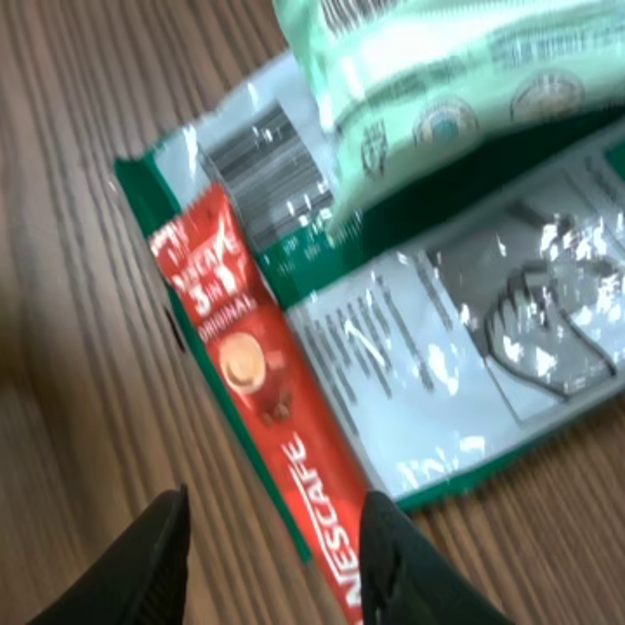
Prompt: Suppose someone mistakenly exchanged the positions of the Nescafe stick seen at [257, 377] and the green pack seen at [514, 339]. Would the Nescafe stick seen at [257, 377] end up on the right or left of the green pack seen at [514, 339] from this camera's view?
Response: right

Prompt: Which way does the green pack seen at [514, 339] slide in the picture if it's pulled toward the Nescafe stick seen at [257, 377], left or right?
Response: left

